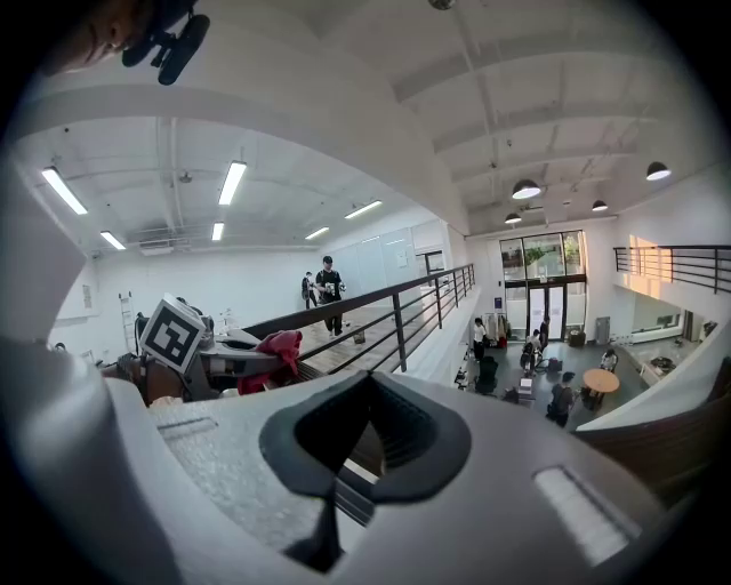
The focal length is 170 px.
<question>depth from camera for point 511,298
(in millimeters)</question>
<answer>5778</answer>
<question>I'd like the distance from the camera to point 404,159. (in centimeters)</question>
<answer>197.5</answer>
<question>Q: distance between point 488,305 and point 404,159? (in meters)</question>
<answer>6.435</answer>
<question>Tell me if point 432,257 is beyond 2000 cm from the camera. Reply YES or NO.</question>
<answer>NO</answer>
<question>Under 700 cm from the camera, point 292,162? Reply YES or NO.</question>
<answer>YES</answer>
